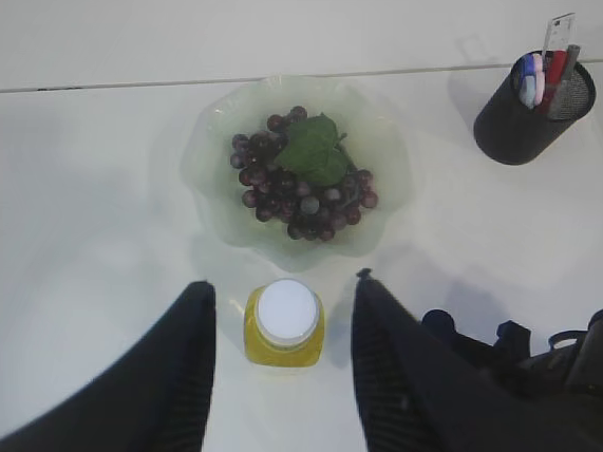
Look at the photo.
**Question:** Would a 0.09 metres slot accommodate the white cap widthwise?
[A] Yes [B] No
**Answer:** A

**Question:** What's the depth of the yellow bottle in this frame?
[A] 0.080 metres [B] 0.321 metres [C] 0.160 metres [D] 0.040 metres
**Answer:** B

**Question:** Measure how far the white cap at <288, 309> and the yellow bottle at <284, 333> are from each other.
**Answer:** 0.014 metres

